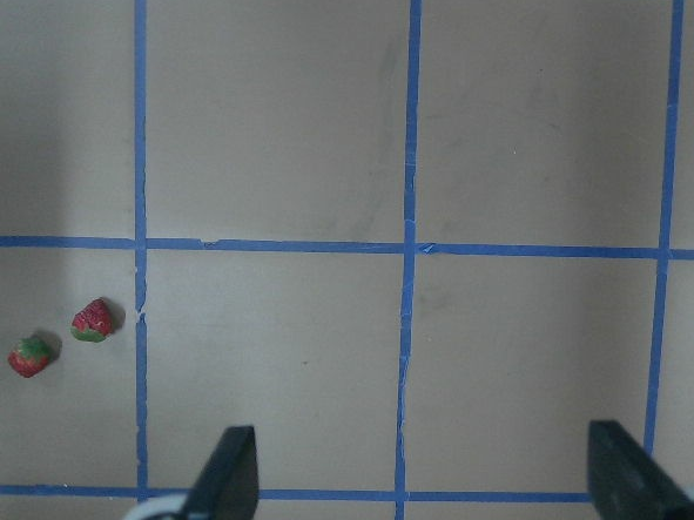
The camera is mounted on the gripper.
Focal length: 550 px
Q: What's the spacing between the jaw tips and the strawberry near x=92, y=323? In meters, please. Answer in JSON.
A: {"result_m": 0.406}
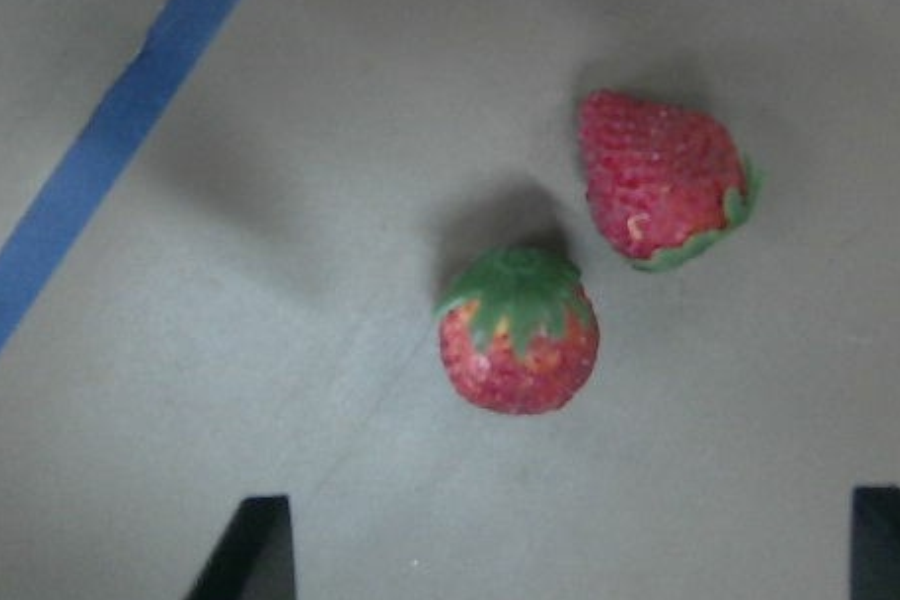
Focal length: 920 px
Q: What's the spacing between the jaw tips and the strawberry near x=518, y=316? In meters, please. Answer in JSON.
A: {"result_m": 0.035}
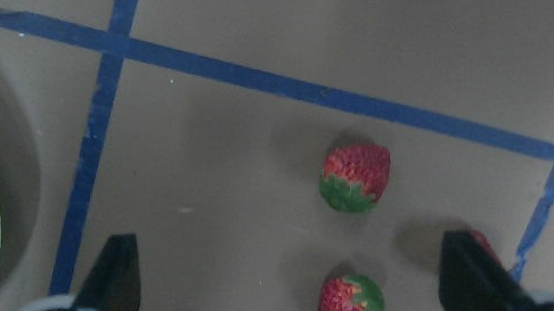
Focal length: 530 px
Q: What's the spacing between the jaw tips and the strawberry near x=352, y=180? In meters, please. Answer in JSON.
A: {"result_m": 0.090}
